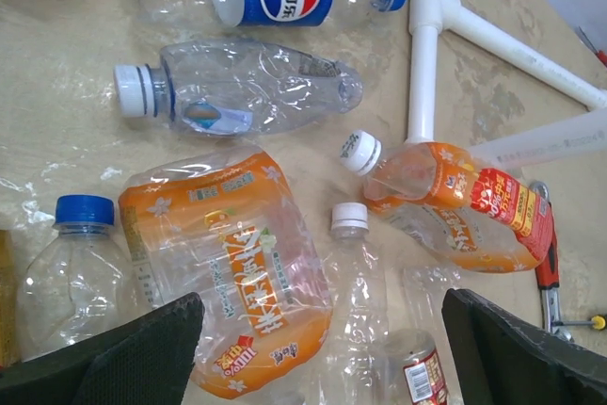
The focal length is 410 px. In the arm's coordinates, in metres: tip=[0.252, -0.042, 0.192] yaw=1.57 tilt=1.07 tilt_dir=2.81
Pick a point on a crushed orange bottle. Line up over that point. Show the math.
Crushed orange bottle: at (229, 264)
Where the gripper would land: (236, 289)
Error right in the picture ≈ -0.006 m
Error up in the picture ≈ 0.016 m
Picture right, in the arm's axes = (cos(yaw), sin(yaw)) = (cos(1.57), sin(1.57)) = (0.001, 1.000)
Picture up, in the arm's axes = (-sin(yaw), cos(yaw)) = (-1.000, 0.001)
Move = error right * picture right + error up * picture up = -0.006 * (0.001, 1.000) + 0.016 * (-1.000, 0.001) = (-0.016, -0.006) m
Goal = tip + move = (0.252, -0.042) + (-0.016, -0.006) = (0.236, -0.048) m
Distance to move = sqrt((-0.016)^2 + (-0.006)^2) = 0.017 m
Lined up before the move (within 0.02 m)? 0.017 < 0.02, so yes
